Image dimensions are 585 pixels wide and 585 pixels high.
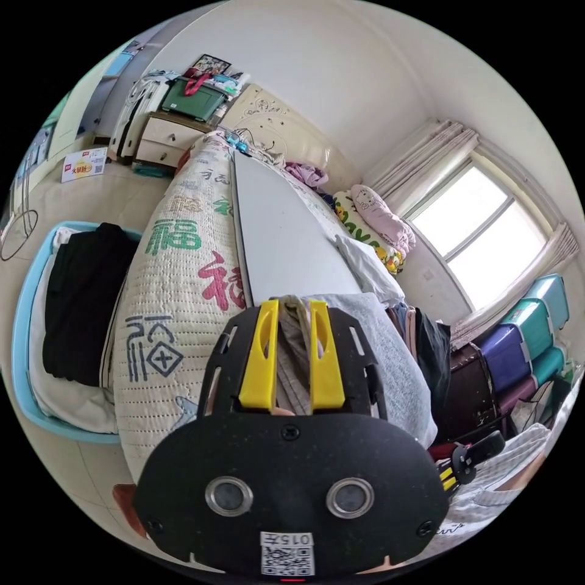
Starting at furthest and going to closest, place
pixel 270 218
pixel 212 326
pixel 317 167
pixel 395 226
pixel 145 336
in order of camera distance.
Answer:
1. pixel 317 167
2. pixel 395 226
3. pixel 270 218
4. pixel 212 326
5. pixel 145 336

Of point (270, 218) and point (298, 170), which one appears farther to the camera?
point (298, 170)

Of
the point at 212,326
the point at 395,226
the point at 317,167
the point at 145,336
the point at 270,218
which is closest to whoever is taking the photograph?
the point at 145,336

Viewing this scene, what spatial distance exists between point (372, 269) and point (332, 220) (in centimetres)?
77.1

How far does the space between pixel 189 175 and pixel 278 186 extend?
0.58 meters

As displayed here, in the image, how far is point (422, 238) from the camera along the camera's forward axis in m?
1.75

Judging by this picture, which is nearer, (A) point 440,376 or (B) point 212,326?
(B) point 212,326

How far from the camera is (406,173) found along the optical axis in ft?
5.58

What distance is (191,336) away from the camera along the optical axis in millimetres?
186

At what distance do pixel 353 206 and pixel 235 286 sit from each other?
6.317 ft

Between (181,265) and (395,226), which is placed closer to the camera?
(181,265)

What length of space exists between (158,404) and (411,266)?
238.3 cm

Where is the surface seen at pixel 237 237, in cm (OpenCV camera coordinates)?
(-13.0, -13.7, 36.1)

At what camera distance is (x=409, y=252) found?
1.83 m

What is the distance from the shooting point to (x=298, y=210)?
78.9 cm

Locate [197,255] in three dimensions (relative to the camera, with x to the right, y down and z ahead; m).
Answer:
(-0.169, -0.073, 0.263)

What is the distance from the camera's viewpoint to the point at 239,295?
0.905 feet

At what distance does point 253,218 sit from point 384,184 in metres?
2.51

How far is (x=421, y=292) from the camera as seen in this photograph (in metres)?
1.71

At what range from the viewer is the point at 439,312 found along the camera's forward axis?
59.85 inches

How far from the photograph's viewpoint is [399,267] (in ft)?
5.84

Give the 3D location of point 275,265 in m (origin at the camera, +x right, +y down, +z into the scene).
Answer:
(-0.042, -0.068, 0.355)

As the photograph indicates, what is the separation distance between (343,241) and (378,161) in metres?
2.57
